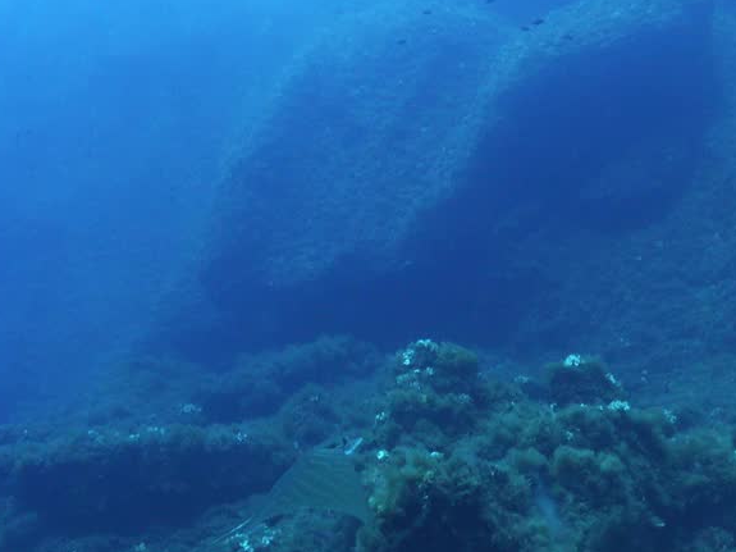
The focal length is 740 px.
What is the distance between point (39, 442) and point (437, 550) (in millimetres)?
13659

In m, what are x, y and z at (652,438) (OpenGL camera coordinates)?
(3.89, -2.22, -9.53)

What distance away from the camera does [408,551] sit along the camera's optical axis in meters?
7.38

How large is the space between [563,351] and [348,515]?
11987 millimetres

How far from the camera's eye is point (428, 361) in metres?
11.9

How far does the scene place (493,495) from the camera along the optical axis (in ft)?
25.9

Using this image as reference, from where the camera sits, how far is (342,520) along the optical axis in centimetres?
949

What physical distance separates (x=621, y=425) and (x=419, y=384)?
320 centimetres

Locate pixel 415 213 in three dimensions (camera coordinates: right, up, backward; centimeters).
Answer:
(163, 194, -2378)

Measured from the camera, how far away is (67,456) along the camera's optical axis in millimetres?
16123

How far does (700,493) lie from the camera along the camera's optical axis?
929 cm

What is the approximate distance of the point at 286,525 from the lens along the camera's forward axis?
11.1 metres

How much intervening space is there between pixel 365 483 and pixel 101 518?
30.9 feet

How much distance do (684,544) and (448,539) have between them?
3.52 meters

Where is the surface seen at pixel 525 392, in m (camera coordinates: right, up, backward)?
(2.90, -2.13, -13.06)

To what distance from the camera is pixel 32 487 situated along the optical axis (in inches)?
643

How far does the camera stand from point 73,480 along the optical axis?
1610 centimetres
